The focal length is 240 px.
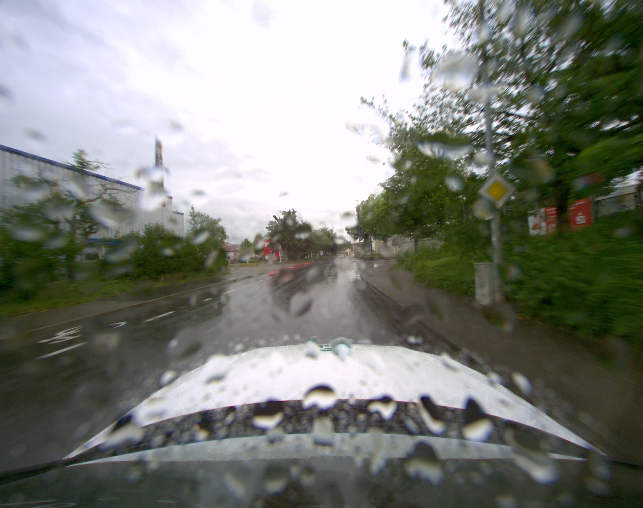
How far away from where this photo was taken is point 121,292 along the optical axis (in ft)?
30.6

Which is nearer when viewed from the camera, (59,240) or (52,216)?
(59,240)

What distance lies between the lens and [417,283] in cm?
1002

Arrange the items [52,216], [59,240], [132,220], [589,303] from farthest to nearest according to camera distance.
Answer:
[132,220] > [52,216] > [59,240] > [589,303]

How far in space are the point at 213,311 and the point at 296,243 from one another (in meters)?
25.4

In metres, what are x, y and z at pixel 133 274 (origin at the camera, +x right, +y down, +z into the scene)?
(-9.50, 1.09, 11.86)

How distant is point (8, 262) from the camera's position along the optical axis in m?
7.23

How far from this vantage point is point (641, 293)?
2918mm

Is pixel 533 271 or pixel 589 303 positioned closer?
pixel 589 303

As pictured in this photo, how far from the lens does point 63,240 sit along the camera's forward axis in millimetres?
7554

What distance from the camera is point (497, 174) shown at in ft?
16.6

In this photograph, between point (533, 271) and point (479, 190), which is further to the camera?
point (479, 190)

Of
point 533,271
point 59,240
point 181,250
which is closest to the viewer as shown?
point 533,271

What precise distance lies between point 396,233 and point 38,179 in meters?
20.0

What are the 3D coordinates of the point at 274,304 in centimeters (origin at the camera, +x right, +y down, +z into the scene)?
(-157, 157, 741)

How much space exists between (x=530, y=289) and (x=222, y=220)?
2931 centimetres

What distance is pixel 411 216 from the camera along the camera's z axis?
15561mm

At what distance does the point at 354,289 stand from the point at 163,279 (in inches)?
392

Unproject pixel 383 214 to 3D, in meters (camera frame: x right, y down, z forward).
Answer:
(3.69, -2.42, 15.46)

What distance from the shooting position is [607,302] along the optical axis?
3.19m

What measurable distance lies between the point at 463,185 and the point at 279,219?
1482 inches

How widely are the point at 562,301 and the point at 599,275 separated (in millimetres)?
868

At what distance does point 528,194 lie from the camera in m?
5.40
